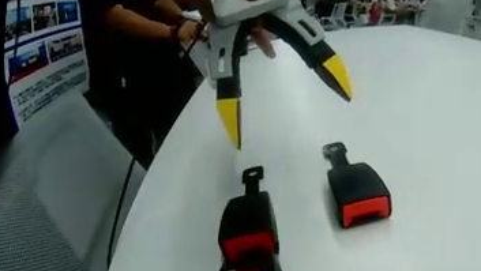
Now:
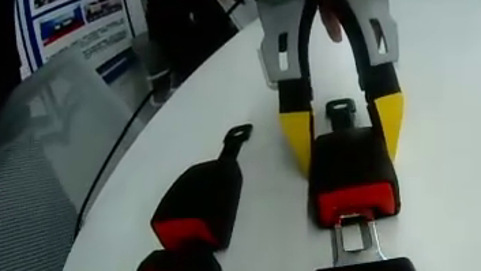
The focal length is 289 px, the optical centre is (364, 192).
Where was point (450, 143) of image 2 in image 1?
[411, 170]
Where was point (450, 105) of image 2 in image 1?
[407, 142]
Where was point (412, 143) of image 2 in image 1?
[385, 173]
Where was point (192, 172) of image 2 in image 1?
[234, 204]
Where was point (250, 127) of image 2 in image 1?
[261, 168]
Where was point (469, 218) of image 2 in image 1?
[432, 214]
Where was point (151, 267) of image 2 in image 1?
[234, 269]
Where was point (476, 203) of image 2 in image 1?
[434, 205]
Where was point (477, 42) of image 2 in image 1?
[421, 84]
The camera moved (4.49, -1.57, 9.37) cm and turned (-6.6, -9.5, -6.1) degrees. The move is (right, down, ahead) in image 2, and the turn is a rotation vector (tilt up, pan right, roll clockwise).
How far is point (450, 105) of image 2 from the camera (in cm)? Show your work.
Match in image 1: (407, 142)
Lens distortion: too large to triangulate
Depth by eye ≈ 27.0 cm
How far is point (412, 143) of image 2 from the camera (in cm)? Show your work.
Match in image 1: (385, 173)
Lens distortion: small
Without the rotation = (385, 173) rotated by (6.6, 9.5, 6.1) degrees = (439, 143)
Shift in x = 439 - 412 = 27 px
Pixels from centre = 439 - 364 = 75 px
Depth = (focal length · move right - pixels from centre · move ahead) / shift = (289 · 4.49 - 75 · 9.37) / 27 = (1297.61 - 702.75) / 27 = 594.86 / 27 = 22.0 cm
